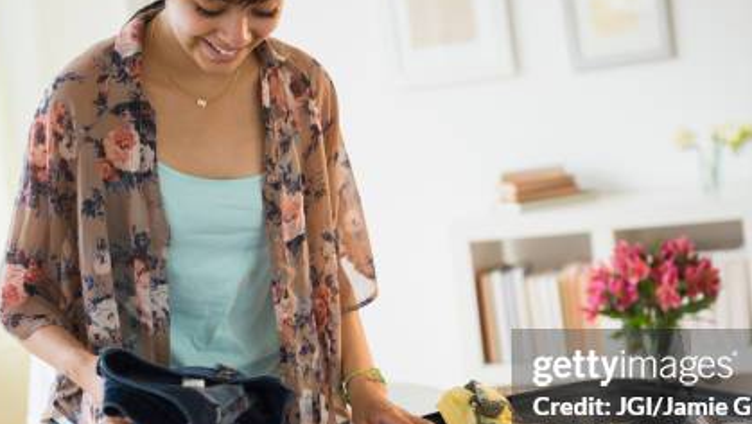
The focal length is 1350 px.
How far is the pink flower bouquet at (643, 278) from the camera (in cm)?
314.3
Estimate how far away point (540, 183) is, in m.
3.830
